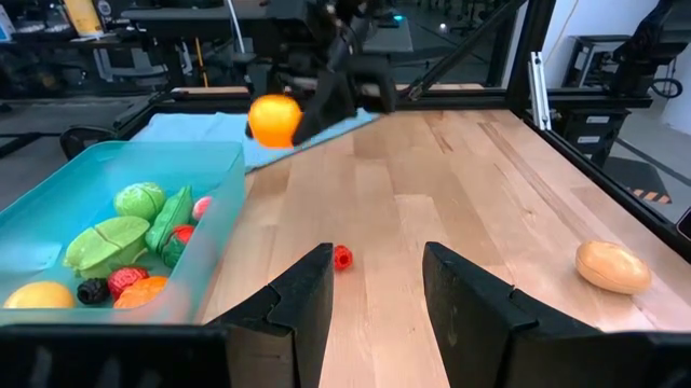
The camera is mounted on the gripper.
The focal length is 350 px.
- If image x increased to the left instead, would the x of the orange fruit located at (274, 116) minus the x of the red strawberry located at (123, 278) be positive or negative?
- negative
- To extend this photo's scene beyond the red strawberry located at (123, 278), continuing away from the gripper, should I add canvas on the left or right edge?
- left
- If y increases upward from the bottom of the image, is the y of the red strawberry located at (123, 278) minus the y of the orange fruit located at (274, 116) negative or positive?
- negative
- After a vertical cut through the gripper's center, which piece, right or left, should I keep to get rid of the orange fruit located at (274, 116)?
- right
